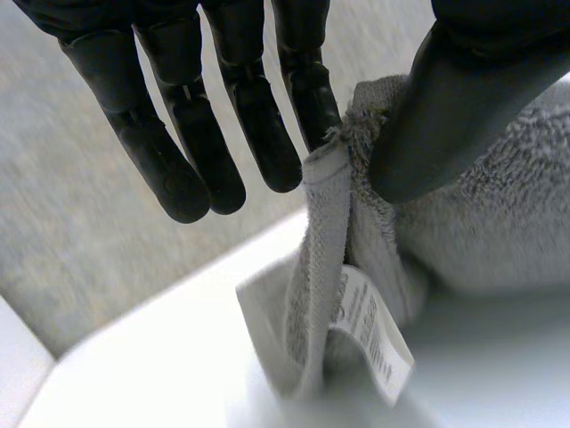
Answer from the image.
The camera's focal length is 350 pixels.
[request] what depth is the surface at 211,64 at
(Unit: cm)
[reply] 56.7 centimeters.
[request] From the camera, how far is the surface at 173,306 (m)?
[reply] 0.514 meters.
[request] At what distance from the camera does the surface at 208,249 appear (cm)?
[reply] 61.0 centimeters.
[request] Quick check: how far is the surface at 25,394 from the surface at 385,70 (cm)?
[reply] 76.0 centimeters.
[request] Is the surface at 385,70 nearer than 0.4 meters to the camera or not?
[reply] No.
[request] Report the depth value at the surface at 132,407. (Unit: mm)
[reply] 332 millimeters.
